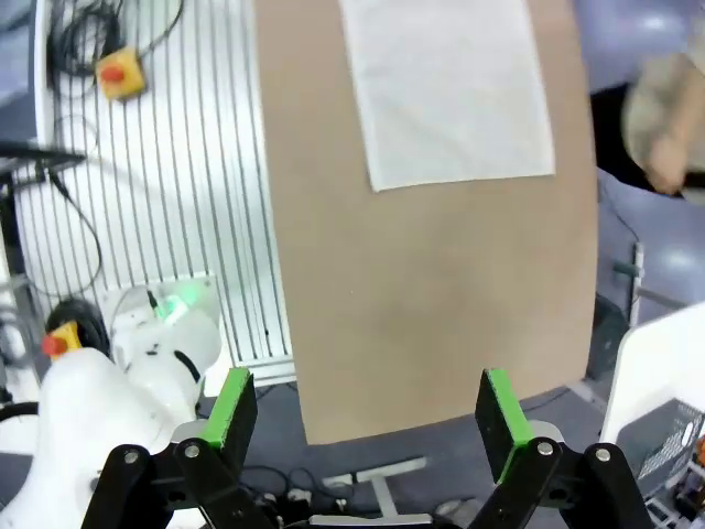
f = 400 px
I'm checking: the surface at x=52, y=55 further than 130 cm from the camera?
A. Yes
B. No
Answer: B.
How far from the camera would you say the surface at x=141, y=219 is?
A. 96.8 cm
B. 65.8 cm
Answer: B.
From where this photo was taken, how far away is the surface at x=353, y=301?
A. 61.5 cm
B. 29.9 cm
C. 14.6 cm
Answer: A.
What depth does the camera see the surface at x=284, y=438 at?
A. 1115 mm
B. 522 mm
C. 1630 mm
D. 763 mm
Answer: C.
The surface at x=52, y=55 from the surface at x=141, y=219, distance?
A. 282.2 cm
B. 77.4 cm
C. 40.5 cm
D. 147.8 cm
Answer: C.
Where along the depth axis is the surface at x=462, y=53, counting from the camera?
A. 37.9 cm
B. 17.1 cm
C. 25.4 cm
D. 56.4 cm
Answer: D.
